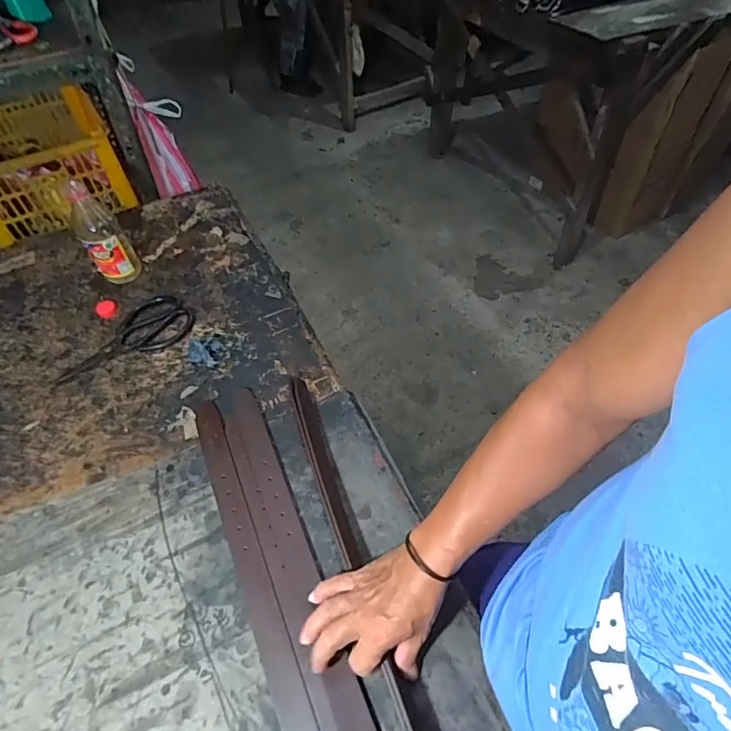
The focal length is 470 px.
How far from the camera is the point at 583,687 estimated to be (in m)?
0.261

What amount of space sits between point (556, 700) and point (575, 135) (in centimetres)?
190.5

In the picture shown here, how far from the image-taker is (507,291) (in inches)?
77.86

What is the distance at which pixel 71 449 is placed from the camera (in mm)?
644

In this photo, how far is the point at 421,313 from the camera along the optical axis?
1887 millimetres

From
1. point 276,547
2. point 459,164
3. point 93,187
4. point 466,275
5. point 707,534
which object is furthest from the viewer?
point 459,164

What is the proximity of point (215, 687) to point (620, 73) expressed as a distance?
74.72 inches

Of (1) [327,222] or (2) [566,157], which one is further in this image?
(1) [327,222]

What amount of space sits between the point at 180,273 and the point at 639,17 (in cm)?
171.2

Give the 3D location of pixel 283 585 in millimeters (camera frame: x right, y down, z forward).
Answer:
(-92, 250, 524)

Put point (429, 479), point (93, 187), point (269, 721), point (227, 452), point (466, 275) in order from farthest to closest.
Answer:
1. point (466, 275)
2. point (429, 479)
3. point (93, 187)
4. point (227, 452)
5. point (269, 721)

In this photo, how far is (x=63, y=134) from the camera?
1.246 meters

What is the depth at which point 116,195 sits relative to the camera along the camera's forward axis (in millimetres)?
1035

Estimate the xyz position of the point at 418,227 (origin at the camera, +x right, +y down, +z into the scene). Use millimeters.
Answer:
(259, -672, 2318)

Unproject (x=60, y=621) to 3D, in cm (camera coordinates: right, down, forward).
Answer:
(-33.5, 28.2, 51.3)

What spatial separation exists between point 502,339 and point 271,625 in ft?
4.922

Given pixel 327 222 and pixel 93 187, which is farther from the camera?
pixel 327 222

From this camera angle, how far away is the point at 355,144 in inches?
104.56

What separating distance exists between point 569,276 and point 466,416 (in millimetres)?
908

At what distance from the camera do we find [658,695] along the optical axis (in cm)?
20.9

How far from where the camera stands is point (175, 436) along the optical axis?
0.649 m

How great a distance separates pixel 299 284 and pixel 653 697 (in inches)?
75.62

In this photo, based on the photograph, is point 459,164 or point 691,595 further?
point 459,164
